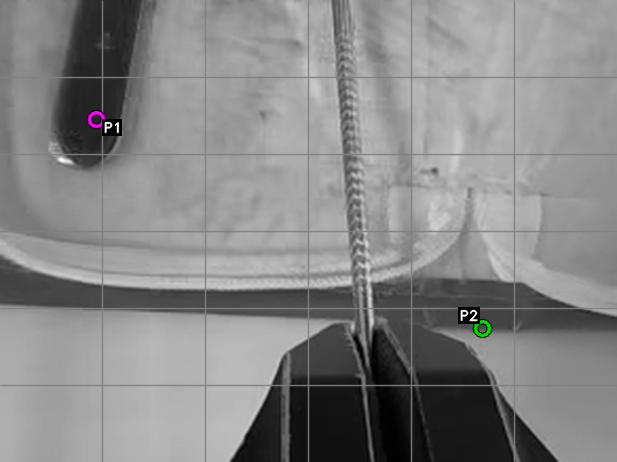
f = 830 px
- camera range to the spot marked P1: 131mm
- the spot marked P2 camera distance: 146mm
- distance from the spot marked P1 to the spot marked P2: 75mm
